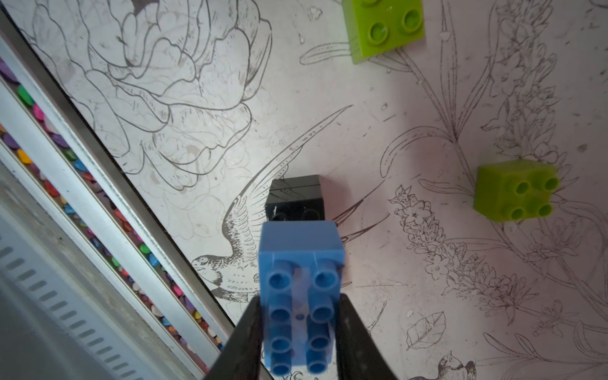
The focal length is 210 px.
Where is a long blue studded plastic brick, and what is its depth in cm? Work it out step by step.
Pixel: (300, 257)
Opposite edges: (260, 299), (339, 297)
Apparent span = √((339 - 260)² + (299 - 297)²) = 79 px
Physical span ≈ 3.0 cm
Distance from the camera = focal length × physical span / apparent span = 210 × 3.0 / 79 = 8.0 cm
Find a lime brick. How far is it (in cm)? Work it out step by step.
Pixel: (516, 185)
Opposite edges: (512, 160), (519, 219)
Apparent span = √((519 - 512)² + (219 - 160)²) = 59 px
Physical span ≈ 3.5 cm
Distance from the camera = focal length × physical span / apparent span = 210 × 3.5 / 59 = 12.5 cm
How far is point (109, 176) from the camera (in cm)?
14.8
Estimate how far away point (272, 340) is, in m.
0.08
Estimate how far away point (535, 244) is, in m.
0.17
